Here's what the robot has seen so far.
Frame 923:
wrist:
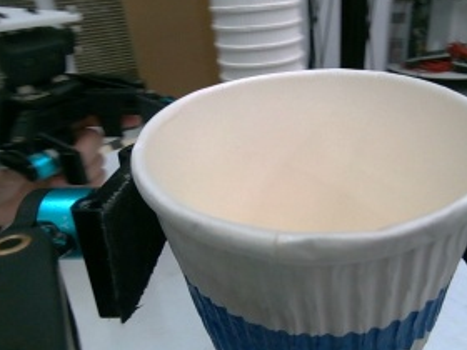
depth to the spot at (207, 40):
186.0cm
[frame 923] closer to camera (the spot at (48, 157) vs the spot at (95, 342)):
the spot at (48, 157)
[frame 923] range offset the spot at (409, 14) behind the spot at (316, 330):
267.5cm
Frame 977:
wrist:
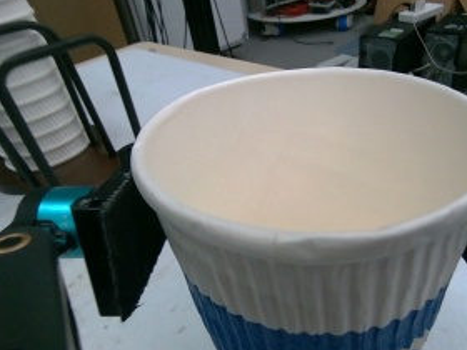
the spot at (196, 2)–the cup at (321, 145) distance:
141.5cm
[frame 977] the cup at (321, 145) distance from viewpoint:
10.1cm
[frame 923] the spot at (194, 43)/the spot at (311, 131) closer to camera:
the spot at (311, 131)
